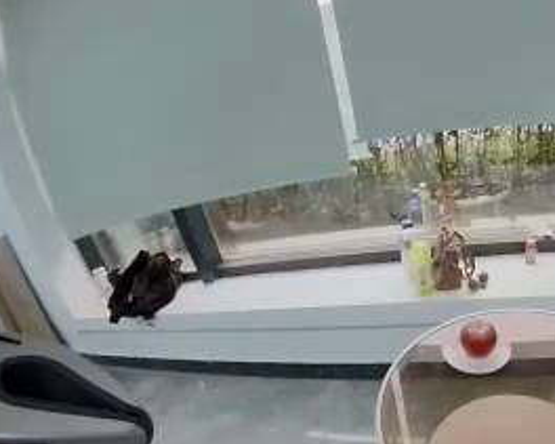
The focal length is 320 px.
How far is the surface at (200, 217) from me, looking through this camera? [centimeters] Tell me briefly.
170 centimetres, roughly.
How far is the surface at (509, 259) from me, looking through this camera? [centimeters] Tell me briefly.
106 centimetres, roughly.
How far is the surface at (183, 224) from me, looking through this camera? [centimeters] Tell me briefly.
166 centimetres, roughly.
